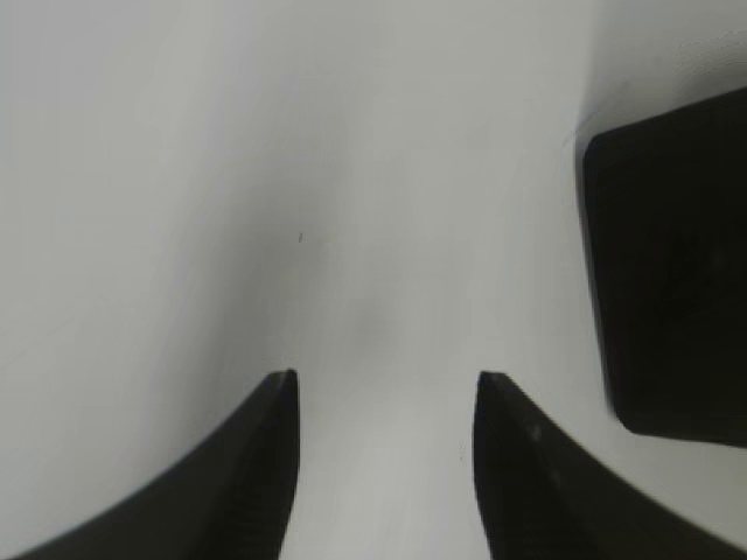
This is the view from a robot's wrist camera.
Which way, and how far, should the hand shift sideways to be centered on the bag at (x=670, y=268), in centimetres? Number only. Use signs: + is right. 11.9
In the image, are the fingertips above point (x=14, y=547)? yes
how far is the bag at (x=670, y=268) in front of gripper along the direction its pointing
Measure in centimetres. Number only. 12.1
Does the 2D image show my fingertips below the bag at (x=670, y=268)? yes
